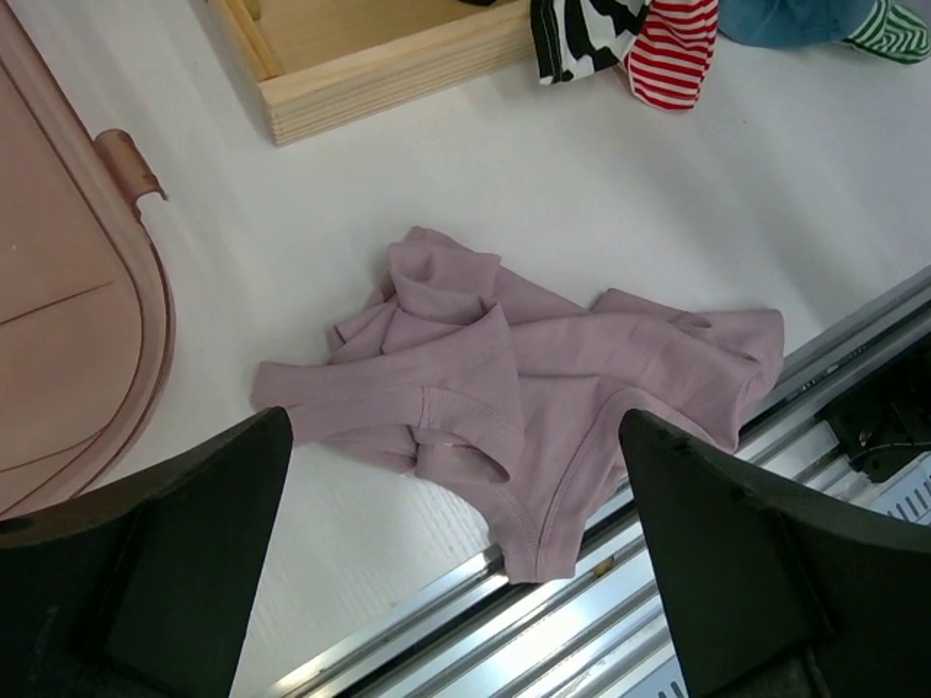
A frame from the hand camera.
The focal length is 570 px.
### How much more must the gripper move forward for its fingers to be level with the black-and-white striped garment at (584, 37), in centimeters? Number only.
35.2

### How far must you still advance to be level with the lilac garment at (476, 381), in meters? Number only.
0.129

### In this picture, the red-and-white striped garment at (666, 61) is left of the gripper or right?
right

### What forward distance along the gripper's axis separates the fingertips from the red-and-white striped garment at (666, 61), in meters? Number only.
0.375

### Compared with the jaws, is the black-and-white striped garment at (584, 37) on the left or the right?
right

